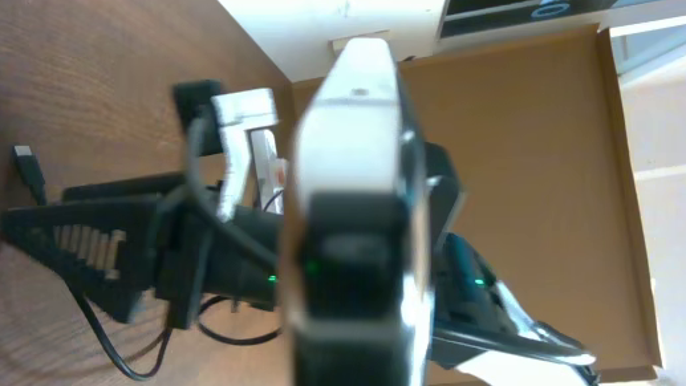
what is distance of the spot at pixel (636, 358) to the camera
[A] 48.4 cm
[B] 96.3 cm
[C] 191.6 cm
[B] 96.3 cm
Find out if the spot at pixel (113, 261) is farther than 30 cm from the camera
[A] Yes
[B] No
[B] No
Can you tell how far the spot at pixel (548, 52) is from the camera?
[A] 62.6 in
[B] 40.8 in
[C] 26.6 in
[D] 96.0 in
[B] 40.8 in
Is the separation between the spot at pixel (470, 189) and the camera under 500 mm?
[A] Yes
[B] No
[B] No
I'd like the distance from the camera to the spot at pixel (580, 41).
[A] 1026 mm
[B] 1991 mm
[A] 1026 mm
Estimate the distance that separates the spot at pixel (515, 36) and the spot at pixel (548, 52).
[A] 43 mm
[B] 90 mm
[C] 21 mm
[B] 90 mm
